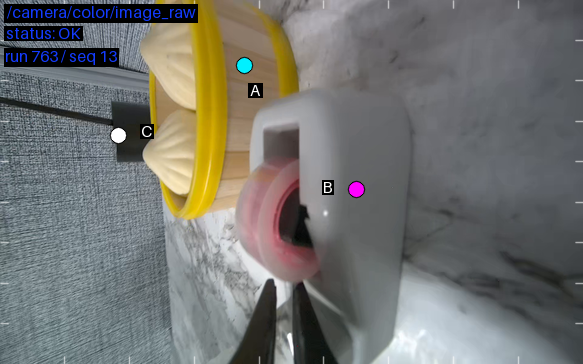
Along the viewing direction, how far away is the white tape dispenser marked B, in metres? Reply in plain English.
The camera is separated from the white tape dispenser marked B by 0.065 m.
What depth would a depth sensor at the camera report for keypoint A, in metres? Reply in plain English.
The distance from the camera to keypoint A is 0.110 m.
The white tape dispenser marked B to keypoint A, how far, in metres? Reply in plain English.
The estimated distance from keypoint A to the white tape dispenser marked B is 0.086 m.
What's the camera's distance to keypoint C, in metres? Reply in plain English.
Looking through the camera, keypoint C is about 0.266 m away.
